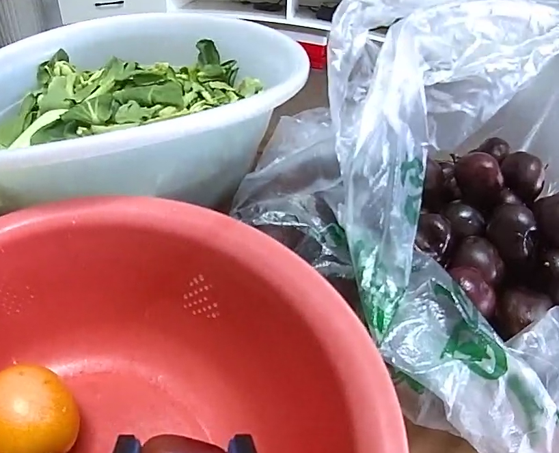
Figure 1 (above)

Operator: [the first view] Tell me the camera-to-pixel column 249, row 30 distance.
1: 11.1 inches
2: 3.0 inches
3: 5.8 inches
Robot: 1
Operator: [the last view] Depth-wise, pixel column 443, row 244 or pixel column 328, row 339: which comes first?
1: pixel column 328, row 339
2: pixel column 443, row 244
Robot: 1
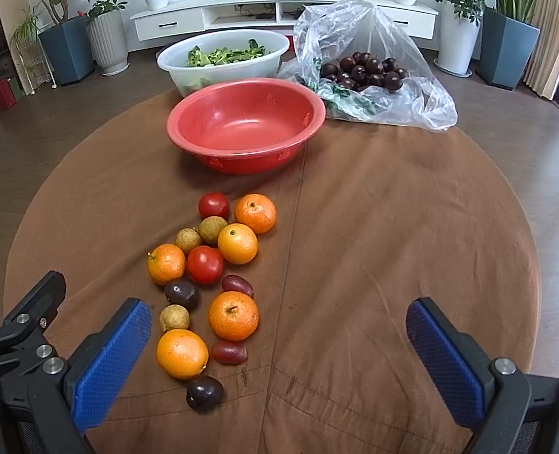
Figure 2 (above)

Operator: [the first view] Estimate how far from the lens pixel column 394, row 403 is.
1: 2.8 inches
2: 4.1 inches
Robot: 2
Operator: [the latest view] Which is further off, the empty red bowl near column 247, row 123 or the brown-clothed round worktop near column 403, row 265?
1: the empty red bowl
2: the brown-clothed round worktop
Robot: 1
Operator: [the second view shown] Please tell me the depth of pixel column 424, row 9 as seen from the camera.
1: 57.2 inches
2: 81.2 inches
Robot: 1
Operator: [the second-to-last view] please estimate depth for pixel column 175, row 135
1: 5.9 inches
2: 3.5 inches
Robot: 1
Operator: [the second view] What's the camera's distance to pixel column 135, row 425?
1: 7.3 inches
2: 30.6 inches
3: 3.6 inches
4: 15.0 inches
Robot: 1
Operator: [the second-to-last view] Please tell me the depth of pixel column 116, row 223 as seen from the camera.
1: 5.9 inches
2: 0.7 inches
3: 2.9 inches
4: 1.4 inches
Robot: 1
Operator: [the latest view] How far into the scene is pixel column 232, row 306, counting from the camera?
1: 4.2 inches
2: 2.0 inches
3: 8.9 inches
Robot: 3
